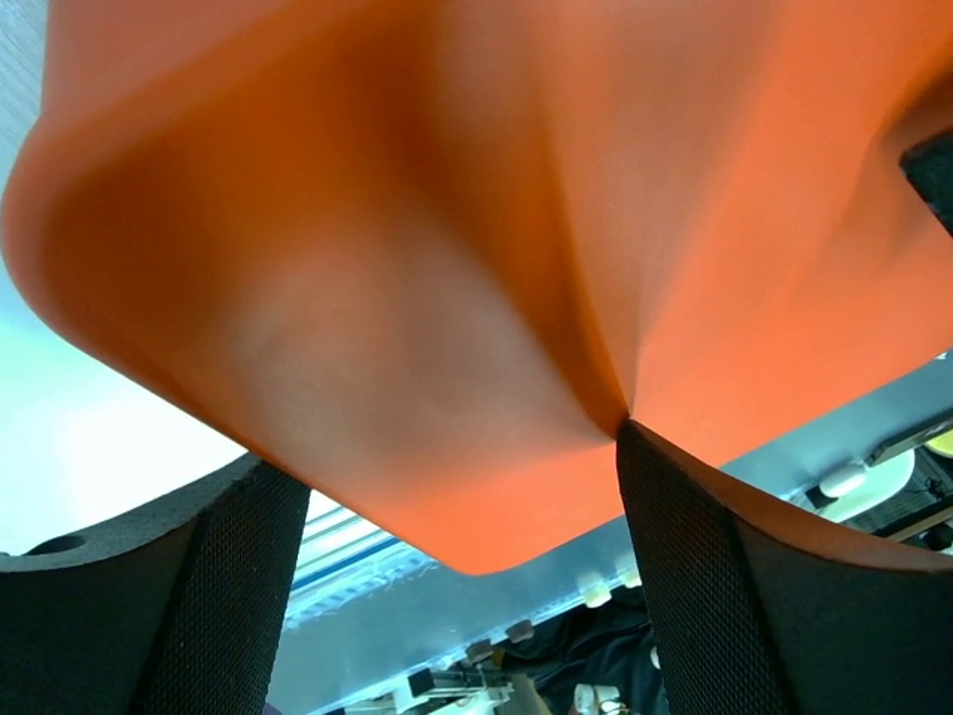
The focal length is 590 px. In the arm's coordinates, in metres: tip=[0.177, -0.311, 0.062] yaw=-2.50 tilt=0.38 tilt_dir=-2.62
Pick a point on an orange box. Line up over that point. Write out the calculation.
Orange box: pixel (448, 224)
Spot straight below the gripper: (464, 432)
Offset right in the picture ≈ -0.005 m
Offset up in the picture ≈ 0.075 m
Picture right, in the arm's axes = (cos(yaw), sin(yaw)) = (cos(-2.50), sin(-2.50)) = (-0.801, -0.598)
Picture up, in the arm's axes = (-sin(yaw), cos(yaw)) = (0.598, -0.801)
Move = offset right × picture right + offset up × picture up = -0.005 × (-0.801, -0.598) + 0.075 × (0.598, -0.801) = (0.049, -0.057) m
Goal = tip + move = (0.177, -0.311) + (0.049, -0.057) = (0.226, -0.368) m
Distance to move = √(0.049² + (-0.057)²) = 0.075 m
Lined up before moving (within 0.02 m)? 0.075 ≥ 0.02, so no
